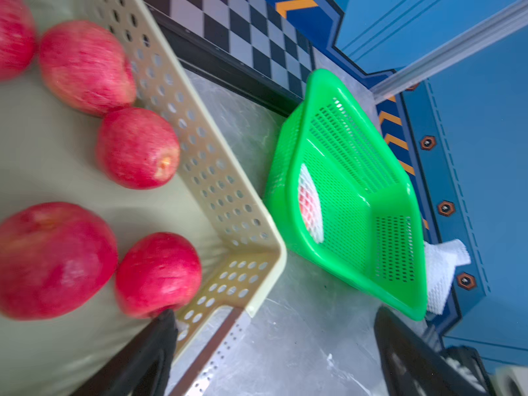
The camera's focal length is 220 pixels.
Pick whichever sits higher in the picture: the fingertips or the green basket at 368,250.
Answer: The green basket at 368,250
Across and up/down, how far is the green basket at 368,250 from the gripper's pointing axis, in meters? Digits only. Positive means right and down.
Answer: (0.199, 0.232)
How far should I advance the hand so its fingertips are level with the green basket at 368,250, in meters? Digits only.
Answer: 0.316
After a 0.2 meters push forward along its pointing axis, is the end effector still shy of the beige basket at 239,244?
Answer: No
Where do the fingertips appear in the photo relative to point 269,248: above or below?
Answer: Below
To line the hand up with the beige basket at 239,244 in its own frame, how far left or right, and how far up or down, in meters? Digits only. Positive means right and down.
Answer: (-0.041, 0.063)
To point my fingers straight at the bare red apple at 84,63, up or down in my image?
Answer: up
